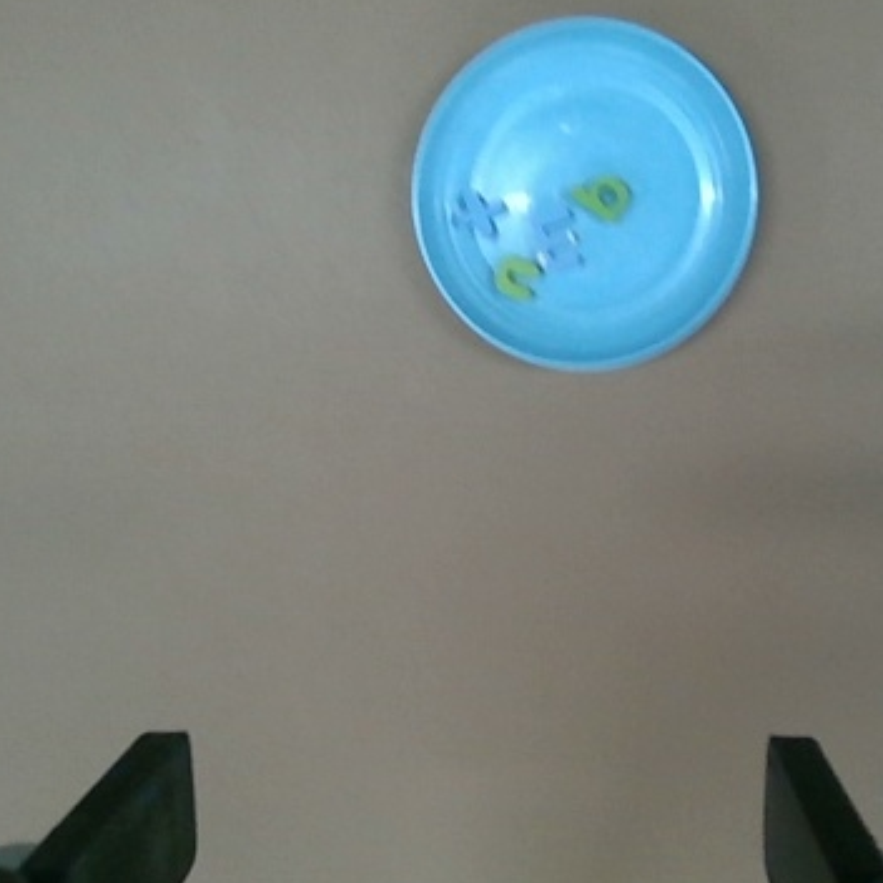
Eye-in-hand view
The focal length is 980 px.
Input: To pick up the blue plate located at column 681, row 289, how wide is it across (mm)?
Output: 202
